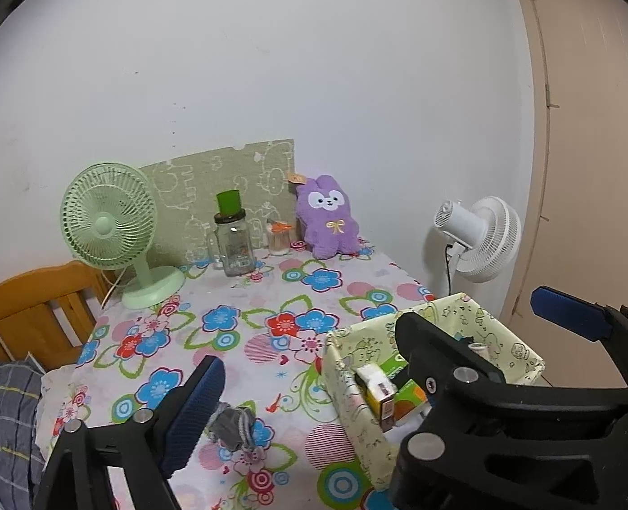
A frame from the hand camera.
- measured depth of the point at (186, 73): 52 centimeters
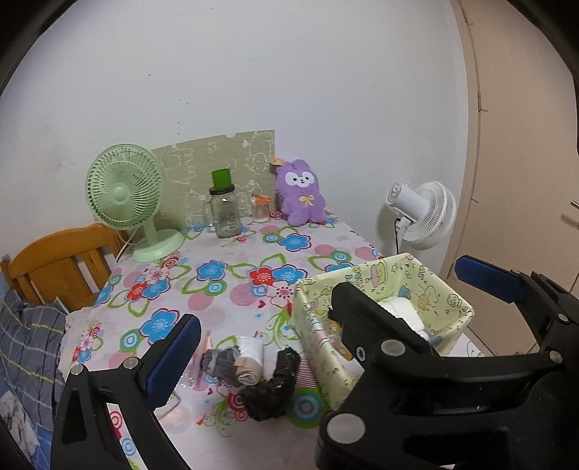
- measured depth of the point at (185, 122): 53 centimeters
